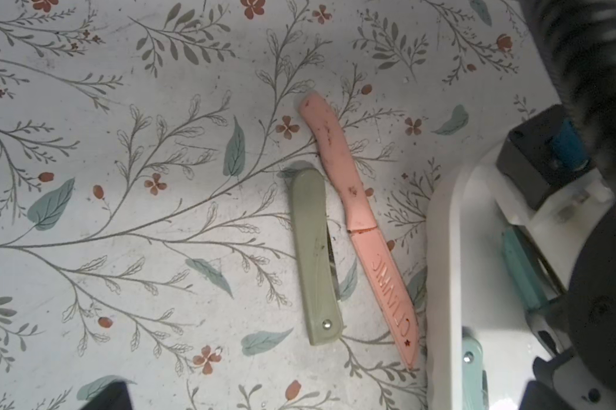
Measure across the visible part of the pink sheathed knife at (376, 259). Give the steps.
Real span ~ 17.0 cm
Edge pixels: (310, 93), (417, 360)
Span in pixels = sqrt((417 - 310)**2 + (360 - 93)**2) = 288 px
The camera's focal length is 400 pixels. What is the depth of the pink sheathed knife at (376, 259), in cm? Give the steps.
Distance = focal length * real span / span in pixels = 400 * 17.0 / 288 = 23.6 cm
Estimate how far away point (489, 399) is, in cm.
24.9
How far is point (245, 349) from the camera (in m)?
0.239
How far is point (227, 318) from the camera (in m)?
0.240
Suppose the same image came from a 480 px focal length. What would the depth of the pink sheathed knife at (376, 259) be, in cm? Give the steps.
Distance = focal length * real span / span in pixels = 480 * 17.0 / 288 = 28.3 cm
